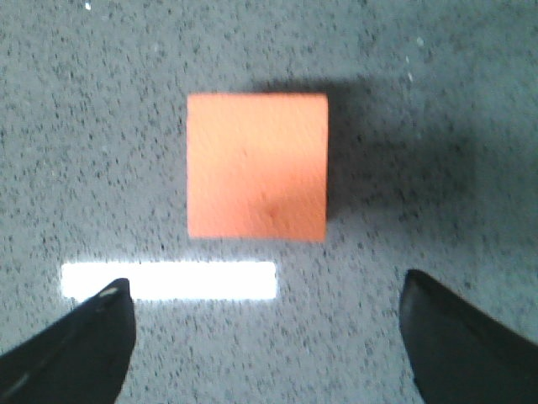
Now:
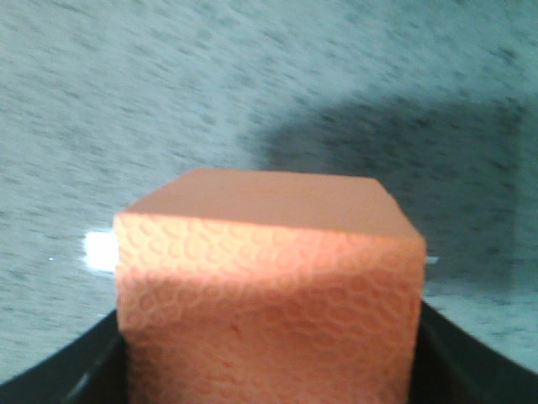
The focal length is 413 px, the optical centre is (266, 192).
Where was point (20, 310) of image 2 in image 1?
[16, 211]
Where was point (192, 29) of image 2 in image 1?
out of view
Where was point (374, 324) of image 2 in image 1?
moved
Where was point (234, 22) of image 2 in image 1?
out of view
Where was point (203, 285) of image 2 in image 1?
moved
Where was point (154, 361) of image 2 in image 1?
on the gripper
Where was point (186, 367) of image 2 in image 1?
on the gripper
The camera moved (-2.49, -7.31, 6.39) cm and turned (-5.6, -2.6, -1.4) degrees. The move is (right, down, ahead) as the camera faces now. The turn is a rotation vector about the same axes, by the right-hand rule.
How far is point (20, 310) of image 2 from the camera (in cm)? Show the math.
Same point in image 1: (16, 211)
Lens distortion: small
With the camera's turn undone = (16, 211) rotated by (5.6, 2.6, 1.4) degrees = (41, 165)
Parallax in y = 165 - 310 = -145 px
Pixels from centre = 165 - 192 = -27 px
Depth = (focal length * move down - pixels from centre * move ahead) / parallax = (413 * (-7.31) - (-27) * 6.39) / (-145) = (-3019.03 - (-172.53)) / (-145) = -2846.5 / (-145) = 19.6 cm
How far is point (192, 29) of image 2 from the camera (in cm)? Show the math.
Same point in image 1: out of view, so can't triangulate
Depth by eye ≈ 16.7 cm
